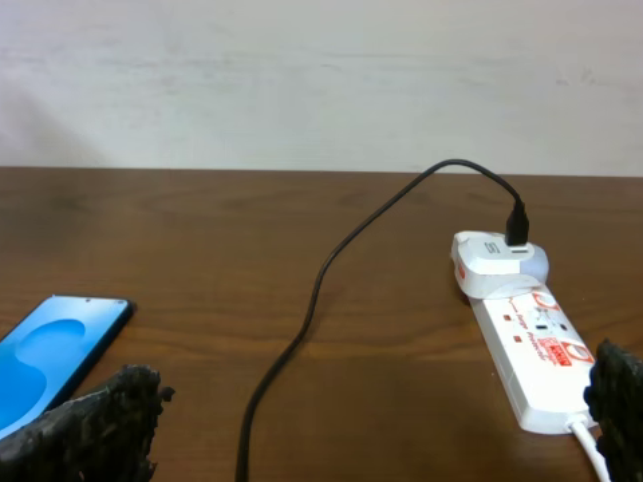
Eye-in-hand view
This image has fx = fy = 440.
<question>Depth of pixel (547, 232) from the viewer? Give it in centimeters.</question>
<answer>47.1 cm.</answer>
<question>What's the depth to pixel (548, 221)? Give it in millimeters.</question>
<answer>493 mm.</answer>
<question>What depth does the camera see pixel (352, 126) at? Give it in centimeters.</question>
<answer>58.5 cm.</answer>
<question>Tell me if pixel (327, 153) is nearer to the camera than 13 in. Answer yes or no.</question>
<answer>No.</answer>
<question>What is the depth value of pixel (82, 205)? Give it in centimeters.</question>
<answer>53.4 cm.</answer>
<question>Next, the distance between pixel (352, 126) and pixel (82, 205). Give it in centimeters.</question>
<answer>34.6 cm.</answer>
